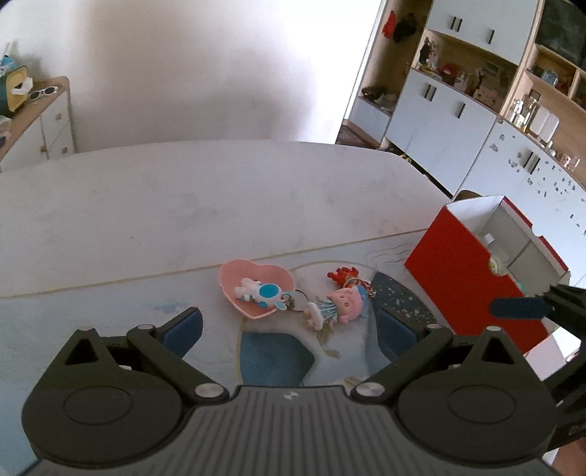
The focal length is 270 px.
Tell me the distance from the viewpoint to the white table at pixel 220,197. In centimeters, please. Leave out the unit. 37.5
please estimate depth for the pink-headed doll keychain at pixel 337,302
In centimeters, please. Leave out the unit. 26.4
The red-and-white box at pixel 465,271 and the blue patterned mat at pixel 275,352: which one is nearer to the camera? blue patterned mat
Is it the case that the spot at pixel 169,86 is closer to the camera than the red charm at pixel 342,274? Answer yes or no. no
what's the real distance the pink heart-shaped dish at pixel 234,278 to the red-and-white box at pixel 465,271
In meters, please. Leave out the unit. 0.263
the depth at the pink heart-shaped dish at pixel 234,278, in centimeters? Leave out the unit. 26.9
